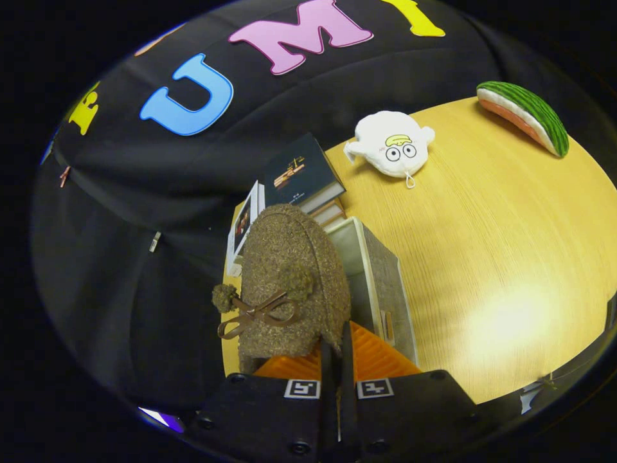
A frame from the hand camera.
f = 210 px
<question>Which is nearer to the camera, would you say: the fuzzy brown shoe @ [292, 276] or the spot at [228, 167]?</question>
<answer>fuzzy brown shoe @ [292, 276]</answer>
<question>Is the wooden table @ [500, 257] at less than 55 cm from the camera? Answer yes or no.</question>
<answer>yes</answer>
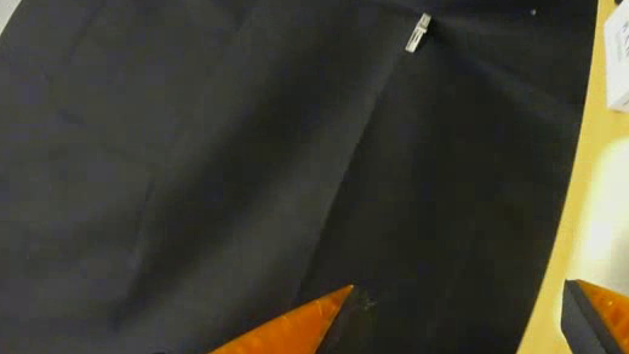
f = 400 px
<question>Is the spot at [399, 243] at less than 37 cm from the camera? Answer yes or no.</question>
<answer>no</answer>
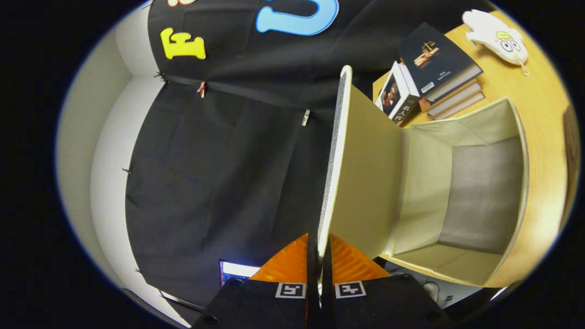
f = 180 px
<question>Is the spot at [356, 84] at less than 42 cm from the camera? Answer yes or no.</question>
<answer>no</answer>
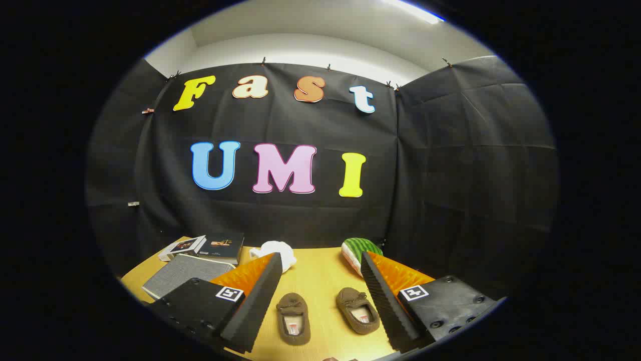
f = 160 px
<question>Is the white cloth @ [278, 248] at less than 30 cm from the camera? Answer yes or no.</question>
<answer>no</answer>
